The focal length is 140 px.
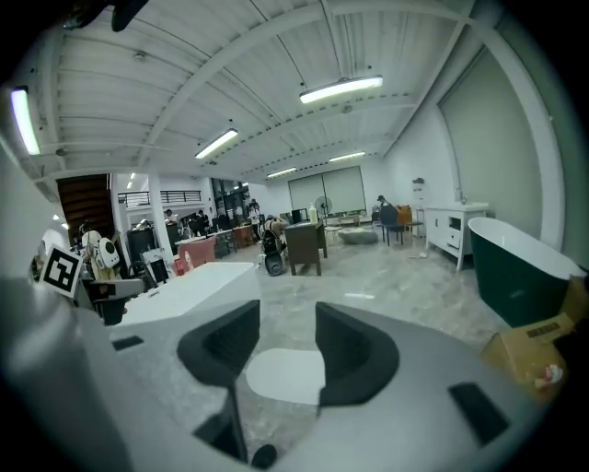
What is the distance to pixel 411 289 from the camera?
1.111 metres

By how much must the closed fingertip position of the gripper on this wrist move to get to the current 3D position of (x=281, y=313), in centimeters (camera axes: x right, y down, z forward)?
(-5.3, 73.7, 117.8)

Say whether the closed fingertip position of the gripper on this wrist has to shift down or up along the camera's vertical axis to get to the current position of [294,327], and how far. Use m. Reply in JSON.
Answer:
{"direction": "down", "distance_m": 0.748}

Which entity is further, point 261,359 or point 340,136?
point 340,136

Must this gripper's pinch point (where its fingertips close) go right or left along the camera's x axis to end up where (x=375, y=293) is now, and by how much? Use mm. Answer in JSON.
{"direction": "right", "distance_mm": 944}

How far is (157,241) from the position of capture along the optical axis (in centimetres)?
253.6

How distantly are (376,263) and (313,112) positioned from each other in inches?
118.07

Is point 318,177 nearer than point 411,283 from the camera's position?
No

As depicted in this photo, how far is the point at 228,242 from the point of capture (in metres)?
4.573

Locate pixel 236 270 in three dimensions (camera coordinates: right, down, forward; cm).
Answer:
(-44.2, 30.6, 114.3)

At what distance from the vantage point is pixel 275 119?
230.9 centimetres

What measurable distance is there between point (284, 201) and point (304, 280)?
3822mm

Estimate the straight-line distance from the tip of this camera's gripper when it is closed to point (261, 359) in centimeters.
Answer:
108.7

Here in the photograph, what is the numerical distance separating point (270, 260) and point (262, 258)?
91.7 centimetres

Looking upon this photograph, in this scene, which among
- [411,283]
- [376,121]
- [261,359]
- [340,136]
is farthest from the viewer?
[340,136]

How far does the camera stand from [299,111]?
2138mm

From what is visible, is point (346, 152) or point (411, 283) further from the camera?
point (346, 152)

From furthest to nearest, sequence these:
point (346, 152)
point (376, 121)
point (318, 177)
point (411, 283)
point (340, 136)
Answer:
point (318, 177)
point (346, 152)
point (340, 136)
point (376, 121)
point (411, 283)

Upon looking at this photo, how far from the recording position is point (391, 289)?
4.086ft

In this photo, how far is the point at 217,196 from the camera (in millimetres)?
5412

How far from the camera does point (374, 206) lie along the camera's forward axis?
4.505 metres

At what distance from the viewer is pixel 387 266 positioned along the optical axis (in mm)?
1723

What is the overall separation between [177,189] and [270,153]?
4667mm

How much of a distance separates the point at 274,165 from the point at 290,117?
8.519 feet

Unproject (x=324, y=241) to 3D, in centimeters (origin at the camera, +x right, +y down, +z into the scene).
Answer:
(69.5, 12.8, 254.1)

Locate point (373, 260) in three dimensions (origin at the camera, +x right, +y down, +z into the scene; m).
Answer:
(1.417, 0.417, 2.057)

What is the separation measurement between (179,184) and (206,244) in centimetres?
570.2
